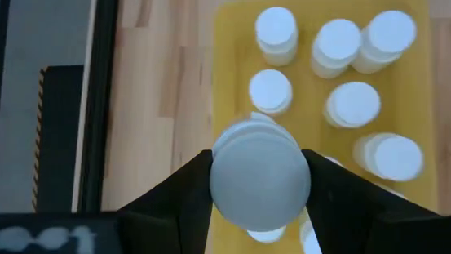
Projected onto the approach axis, the distance from the fingertips to the tray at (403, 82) comes to 0.155 m.
The end effector points straight at the white cylindrical bottle at (276, 28) after shifting 0.025 m right and 0.050 m up.
Ignoring sideways offset, the white cylindrical bottle at (276, 28) is ahead of the fingertips along the approach axis by 0.151 m.
Taken left-right from the claw, the tray is located 0.152 m right.
